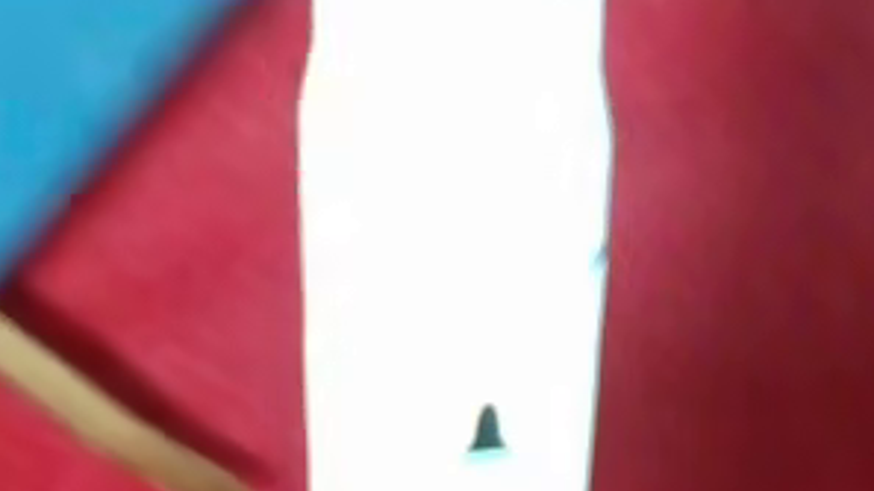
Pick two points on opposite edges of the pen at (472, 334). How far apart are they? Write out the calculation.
Real size ≈ 1.6 cm
Edge pixels: (305, 331), (600, 337)
Apparent size = sqrt((600 - 305)^2 + (337 - 331)^2) = 295 px
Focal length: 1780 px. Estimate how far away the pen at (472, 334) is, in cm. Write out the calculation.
Distance from the camera = focal length * real size / apparent size = 1780 * 1.6 / 295 = 9.7 cm
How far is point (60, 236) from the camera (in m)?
0.222
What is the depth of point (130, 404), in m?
0.230
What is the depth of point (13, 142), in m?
0.205
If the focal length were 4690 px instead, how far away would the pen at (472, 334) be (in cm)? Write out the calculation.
Distance from the camera = focal length * real size / apparent size = 4690 * 1.6 / 295 = 25.4 cm
